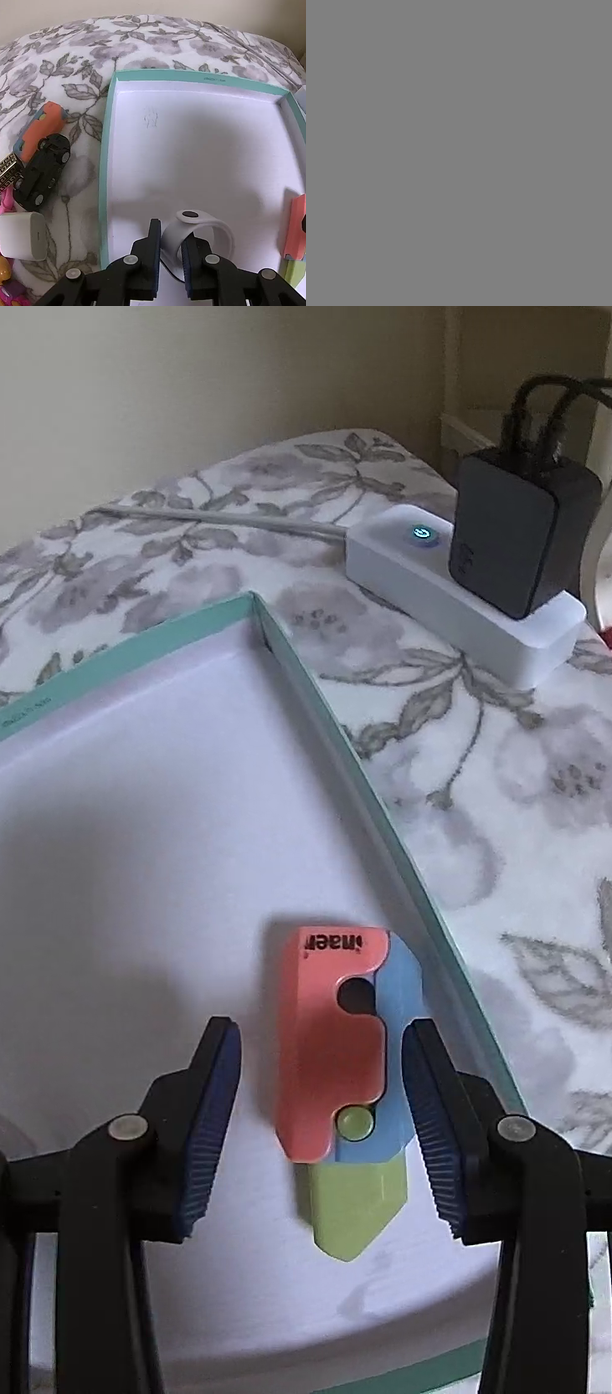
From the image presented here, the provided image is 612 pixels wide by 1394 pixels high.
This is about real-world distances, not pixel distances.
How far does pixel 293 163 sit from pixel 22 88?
15.38 inches

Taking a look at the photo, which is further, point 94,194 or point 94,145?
point 94,145

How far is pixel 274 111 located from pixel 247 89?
52 mm

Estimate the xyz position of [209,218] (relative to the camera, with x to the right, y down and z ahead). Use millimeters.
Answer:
(33, 38, 100)

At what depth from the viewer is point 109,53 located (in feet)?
0.811

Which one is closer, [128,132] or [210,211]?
[210,211]

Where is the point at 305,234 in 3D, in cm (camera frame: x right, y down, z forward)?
(14.7, 7.4, 11.9)

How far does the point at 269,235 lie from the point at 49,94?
0.305 meters

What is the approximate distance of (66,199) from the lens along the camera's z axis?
15.4 cm

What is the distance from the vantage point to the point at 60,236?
13.9cm

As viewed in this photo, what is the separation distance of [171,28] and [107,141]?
0.912ft

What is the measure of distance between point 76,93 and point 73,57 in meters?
0.090

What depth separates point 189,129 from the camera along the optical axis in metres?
0.187

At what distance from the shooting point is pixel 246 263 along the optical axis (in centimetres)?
13.0

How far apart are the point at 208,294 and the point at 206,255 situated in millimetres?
21

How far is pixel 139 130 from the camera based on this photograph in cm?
18.5

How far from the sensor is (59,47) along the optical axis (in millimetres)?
265

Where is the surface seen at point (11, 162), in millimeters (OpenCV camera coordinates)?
(-134, 3, 136)

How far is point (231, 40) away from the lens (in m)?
0.294

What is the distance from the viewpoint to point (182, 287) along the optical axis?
12.1cm

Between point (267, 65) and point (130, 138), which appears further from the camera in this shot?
point (267, 65)
